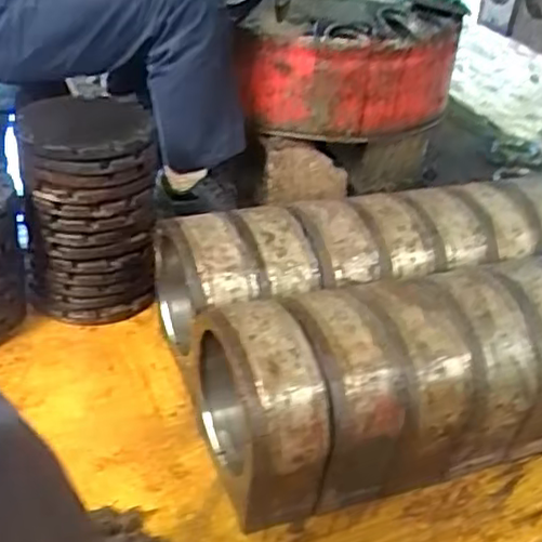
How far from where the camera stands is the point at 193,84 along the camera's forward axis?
1.174 meters

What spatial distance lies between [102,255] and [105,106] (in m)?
0.221

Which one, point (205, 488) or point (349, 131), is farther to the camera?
point (349, 131)

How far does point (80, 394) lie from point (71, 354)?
0.080 metres

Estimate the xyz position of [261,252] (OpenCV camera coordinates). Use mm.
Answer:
(-13, -24, 942)

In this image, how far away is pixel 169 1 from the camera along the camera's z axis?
107.3 cm

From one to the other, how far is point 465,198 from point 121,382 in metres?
0.581

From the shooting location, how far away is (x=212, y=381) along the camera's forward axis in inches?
34.41

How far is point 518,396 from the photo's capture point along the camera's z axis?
0.850 metres

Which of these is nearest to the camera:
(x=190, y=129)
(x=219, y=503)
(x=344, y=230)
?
(x=219, y=503)

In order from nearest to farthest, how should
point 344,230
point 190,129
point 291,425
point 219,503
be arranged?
point 291,425, point 219,503, point 344,230, point 190,129

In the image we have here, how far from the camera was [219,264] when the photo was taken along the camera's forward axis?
0.930 m

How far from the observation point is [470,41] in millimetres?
2540

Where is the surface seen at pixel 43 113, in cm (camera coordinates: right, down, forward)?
(-33.8, -23.5, 106.1)

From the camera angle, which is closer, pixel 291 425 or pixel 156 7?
pixel 291 425

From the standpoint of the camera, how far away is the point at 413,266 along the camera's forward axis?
0.998 meters

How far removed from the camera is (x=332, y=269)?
37.59 inches

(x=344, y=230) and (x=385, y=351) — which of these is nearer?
(x=385, y=351)

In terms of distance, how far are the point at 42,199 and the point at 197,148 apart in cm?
32.6

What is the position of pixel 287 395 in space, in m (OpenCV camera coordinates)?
(0.017, 0.133, 0.758)

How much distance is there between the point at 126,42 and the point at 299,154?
0.403 m

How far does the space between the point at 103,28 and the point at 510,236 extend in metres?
0.680

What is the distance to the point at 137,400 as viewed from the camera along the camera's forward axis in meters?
1.029
